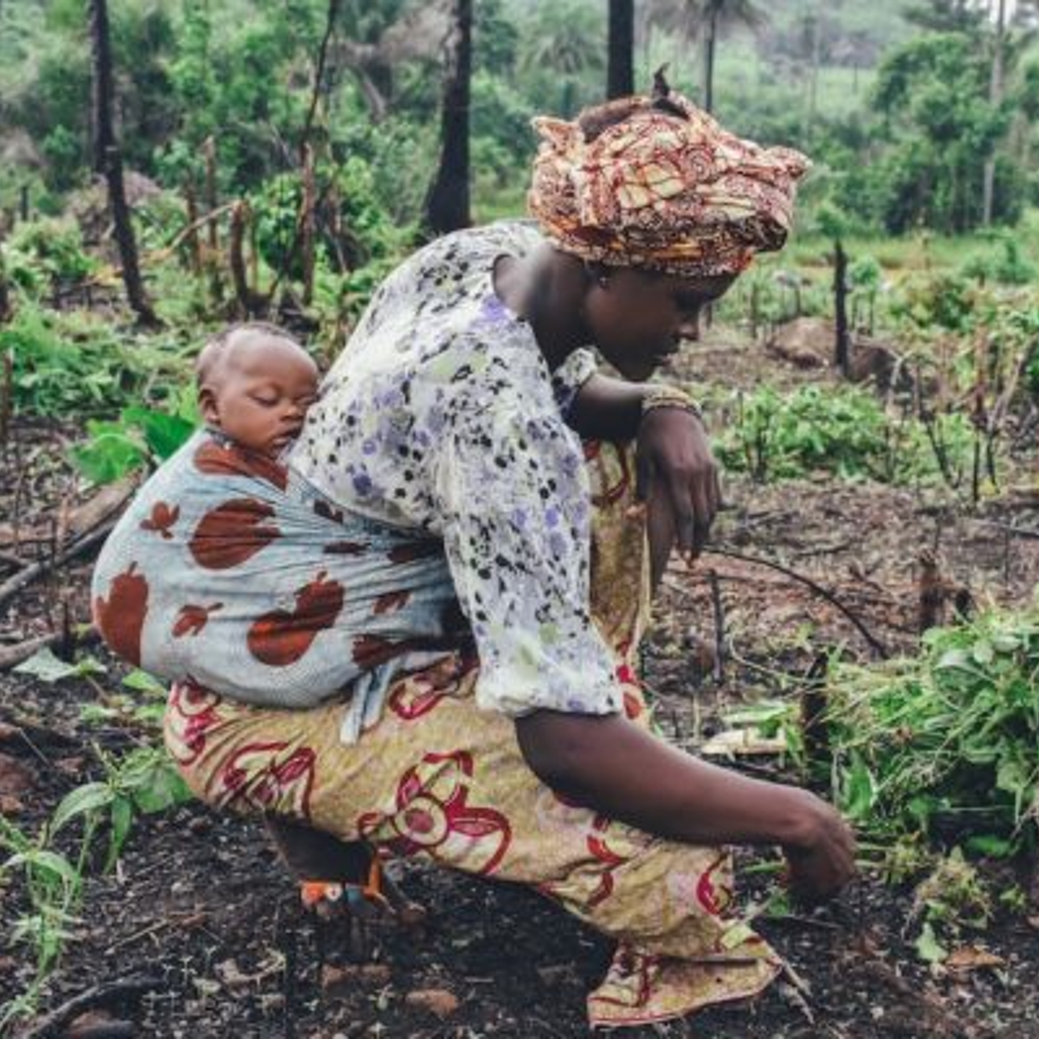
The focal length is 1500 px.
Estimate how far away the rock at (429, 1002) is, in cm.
203.9
